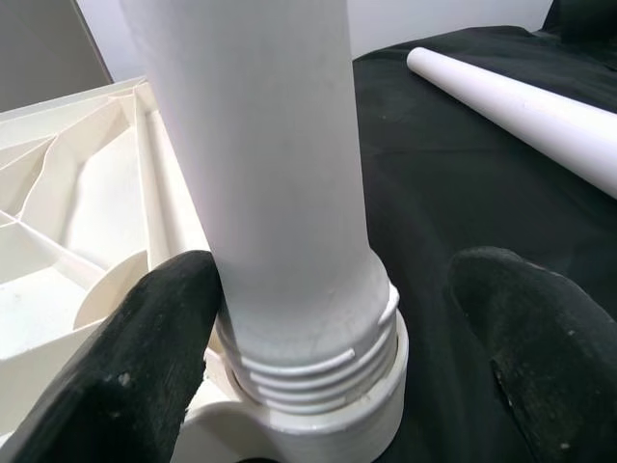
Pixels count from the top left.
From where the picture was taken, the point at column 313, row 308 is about 8.2 centimeters away.
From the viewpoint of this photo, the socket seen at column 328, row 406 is 8.6 centimeters away.
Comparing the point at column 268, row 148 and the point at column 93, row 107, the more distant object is the point at column 93, row 107.
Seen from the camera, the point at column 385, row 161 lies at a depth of 23.8 centimeters.
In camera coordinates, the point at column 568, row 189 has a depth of 18.3 centimeters.
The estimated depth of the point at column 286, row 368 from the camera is 8.5 centimeters.
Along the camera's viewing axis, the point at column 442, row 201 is 19.5 centimeters out.
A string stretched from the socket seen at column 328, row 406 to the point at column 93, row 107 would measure 40.1 centimeters.
